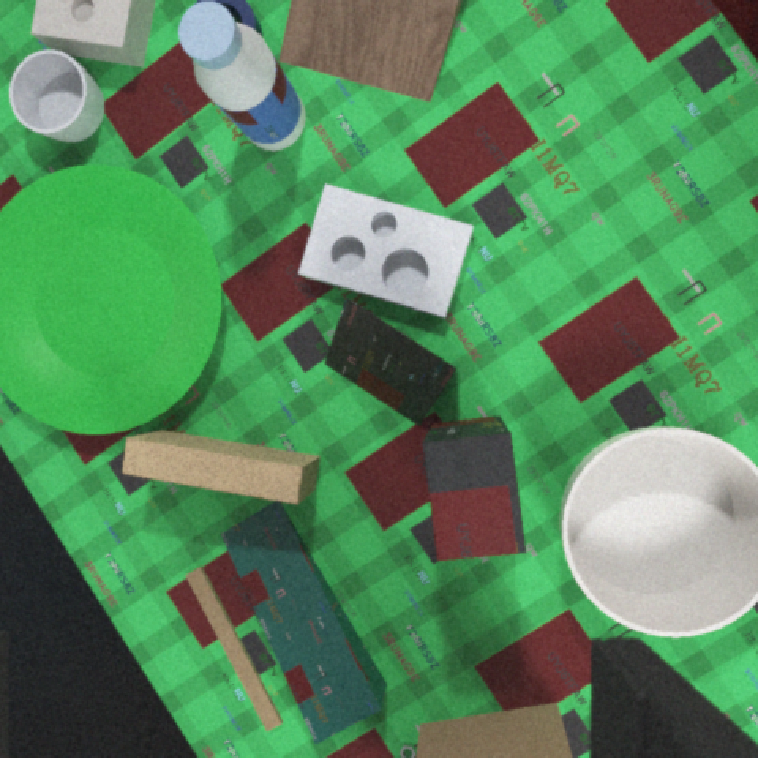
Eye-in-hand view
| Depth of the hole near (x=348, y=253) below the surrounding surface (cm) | 1.4 |
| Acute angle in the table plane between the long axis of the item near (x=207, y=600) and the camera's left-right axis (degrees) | 61 |
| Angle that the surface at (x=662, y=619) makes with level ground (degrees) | 85 |
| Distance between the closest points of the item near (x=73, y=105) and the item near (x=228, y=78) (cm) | 10.1 |
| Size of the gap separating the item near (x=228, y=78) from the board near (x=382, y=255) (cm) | 4.2 |
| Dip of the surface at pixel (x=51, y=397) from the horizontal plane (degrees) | 23 |
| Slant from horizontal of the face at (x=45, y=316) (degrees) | 1 |
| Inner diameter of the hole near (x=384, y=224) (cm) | 1.8 |
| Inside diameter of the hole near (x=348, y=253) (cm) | 2.4 |
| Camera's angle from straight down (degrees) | 7 |
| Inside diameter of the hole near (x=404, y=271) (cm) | 3.1 |
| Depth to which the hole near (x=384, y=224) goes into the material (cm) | 1.2 |
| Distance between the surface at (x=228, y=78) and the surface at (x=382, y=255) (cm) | 14.6 |
